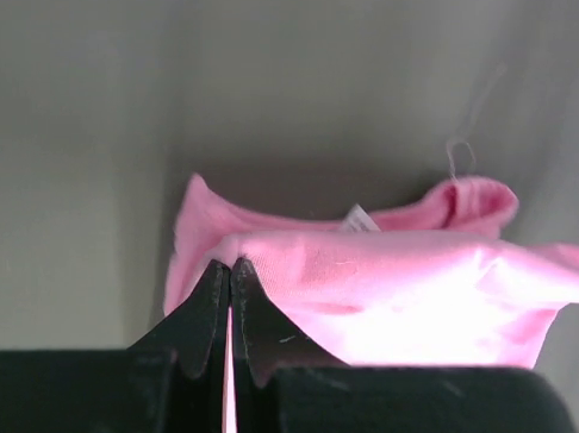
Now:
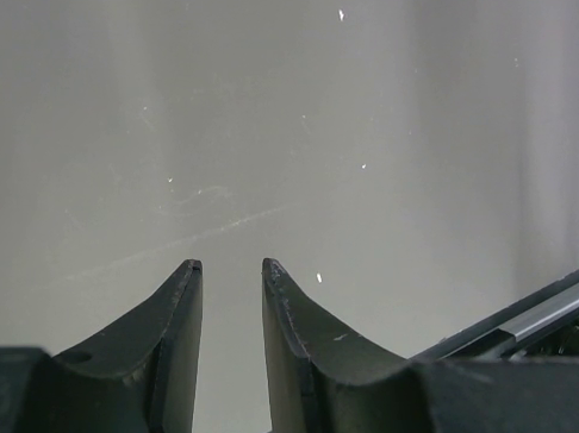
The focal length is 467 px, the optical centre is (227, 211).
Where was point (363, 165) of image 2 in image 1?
out of view
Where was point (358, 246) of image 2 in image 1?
out of view
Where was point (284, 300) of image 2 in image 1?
on the gripper
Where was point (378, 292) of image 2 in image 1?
out of view
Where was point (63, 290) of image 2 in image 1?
out of view
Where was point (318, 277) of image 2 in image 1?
out of view
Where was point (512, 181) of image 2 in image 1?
out of view
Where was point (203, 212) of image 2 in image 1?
out of view
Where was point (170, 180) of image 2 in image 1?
out of view
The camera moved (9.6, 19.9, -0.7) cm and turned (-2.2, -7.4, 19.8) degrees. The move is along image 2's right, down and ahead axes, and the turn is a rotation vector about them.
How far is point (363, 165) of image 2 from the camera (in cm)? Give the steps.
Match in image 1: out of view, so can't triangulate
Depth by eye: about 34.4 cm
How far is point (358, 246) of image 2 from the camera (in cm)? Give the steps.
Match in image 1: out of view, so can't triangulate
Depth by eye: about 36.3 cm
